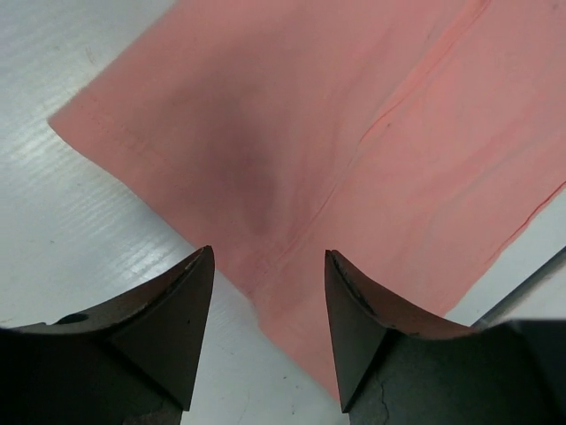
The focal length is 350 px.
How far must the fingertips go to be at the cloth at <354, 133>?
[a] 0.196 metres
[b] 0.116 metres
b
